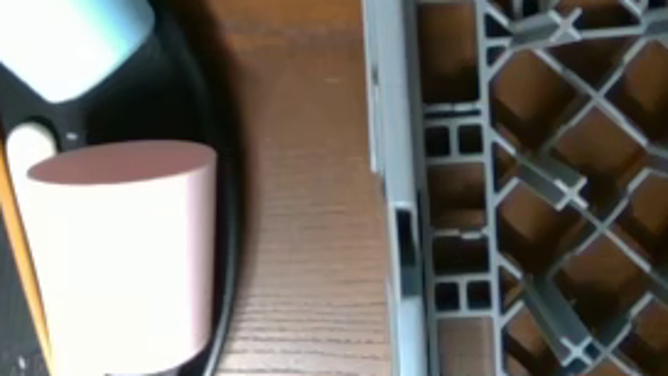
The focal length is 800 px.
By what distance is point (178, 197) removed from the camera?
12.17 inches

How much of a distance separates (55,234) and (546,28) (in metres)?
0.209

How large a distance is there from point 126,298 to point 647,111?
0.226 m

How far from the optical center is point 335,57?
1.157 ft

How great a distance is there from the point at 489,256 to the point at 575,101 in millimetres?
74

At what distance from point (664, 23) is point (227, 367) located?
0.795 feet

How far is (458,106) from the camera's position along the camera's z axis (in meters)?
0.335

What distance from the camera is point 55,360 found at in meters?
0.371

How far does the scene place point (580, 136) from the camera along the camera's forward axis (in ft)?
1.122

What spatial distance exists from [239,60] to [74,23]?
7.7 cm

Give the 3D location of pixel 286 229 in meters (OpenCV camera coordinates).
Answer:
(-0.022, 0.019, 0.366)

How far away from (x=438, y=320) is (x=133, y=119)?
0.164 meters

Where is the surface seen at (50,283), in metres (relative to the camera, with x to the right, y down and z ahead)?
(-0.116, 0.039, 0.320)

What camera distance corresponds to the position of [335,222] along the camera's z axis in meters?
0.364

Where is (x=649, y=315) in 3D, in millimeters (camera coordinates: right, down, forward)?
(138, 56, 355)

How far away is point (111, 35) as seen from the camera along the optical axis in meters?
0.314

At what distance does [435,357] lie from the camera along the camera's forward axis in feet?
1.101

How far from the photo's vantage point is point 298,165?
361 mm
